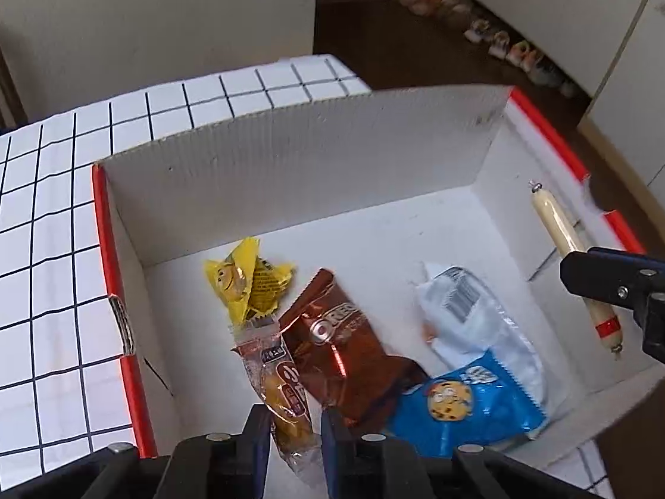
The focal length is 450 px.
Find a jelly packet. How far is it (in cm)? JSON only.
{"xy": [271, 370], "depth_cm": 15.9}
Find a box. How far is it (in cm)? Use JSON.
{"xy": [377, 185], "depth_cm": 31.4}
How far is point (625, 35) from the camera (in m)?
1.084
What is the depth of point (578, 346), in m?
0.268
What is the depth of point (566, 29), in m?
1.345
